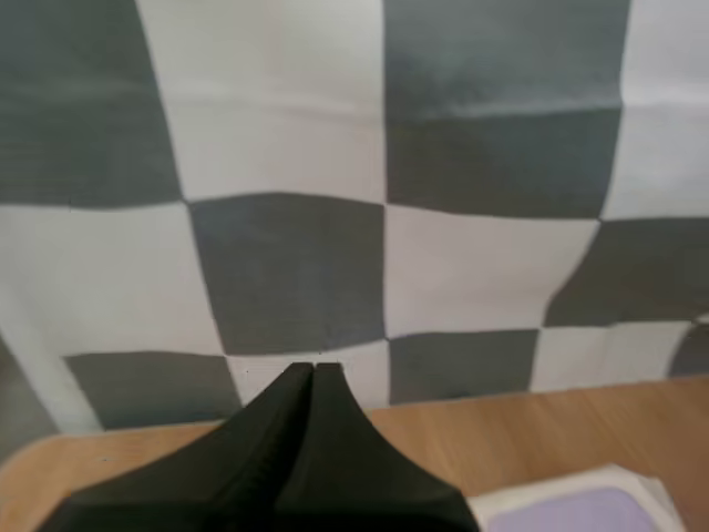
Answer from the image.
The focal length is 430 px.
how far away is pixel column 374, row 313 from the camera in this shot -> It's 39.7 centimeters away.
What's the camera's distance to pixel column 99, row 175? -> Pixel column 99, row 175 sits about 30.7 centimeters away.
How far is it from pixel column 665, row 71 over to pixel column 374, row 313? -> It's about 27.4 centimeters.
